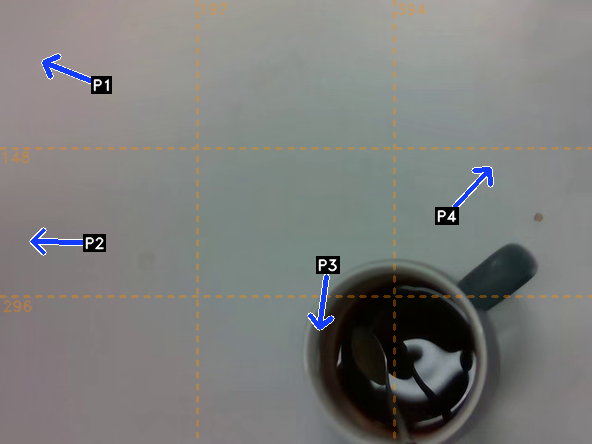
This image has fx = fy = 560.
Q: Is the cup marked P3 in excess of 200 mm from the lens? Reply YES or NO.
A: YES.
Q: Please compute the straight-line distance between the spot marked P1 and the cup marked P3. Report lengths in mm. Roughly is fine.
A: 334 mm.
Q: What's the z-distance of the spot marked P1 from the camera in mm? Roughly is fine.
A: 453 mm.
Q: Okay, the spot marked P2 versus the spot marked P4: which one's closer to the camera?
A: The spot marked P4.
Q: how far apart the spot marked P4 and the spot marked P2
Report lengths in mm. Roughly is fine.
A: 321 mm.
